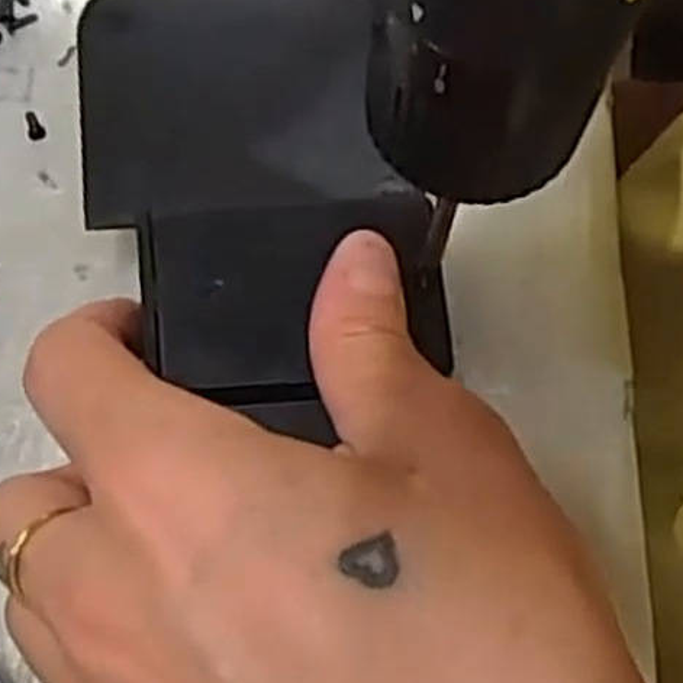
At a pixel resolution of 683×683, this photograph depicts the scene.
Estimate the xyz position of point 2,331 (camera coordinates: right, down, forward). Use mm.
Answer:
(-76, -2, 242)

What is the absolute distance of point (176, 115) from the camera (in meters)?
0.24

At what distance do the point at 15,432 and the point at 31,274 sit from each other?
1.47 inches

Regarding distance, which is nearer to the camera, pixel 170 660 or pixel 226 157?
pixel 170 660

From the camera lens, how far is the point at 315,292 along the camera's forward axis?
0.21m

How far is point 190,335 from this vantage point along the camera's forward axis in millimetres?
211

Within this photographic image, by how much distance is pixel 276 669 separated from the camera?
143mm

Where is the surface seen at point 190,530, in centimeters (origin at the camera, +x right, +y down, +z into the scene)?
(-2.1, 2.6, 15.0)

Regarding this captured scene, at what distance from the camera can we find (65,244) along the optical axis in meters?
0.25

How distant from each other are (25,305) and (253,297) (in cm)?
6.2

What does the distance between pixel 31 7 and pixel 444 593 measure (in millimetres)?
193

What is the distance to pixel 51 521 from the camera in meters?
0.18

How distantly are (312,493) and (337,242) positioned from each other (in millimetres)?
74

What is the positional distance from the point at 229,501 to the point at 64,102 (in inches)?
5.66

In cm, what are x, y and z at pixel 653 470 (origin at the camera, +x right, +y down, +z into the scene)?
(9.6, 4.0, 33.6)

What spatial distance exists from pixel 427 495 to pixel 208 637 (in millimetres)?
36

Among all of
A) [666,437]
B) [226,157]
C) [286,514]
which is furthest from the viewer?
[666,437]

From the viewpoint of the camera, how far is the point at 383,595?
0.462 ft

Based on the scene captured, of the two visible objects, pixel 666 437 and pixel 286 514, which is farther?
pixel 666 437

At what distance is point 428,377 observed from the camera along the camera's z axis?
183 mm

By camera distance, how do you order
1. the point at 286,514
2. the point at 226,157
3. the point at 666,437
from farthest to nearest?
the point at 666,437 > the point at 226,157 > the point at 286,514

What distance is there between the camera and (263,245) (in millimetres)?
216
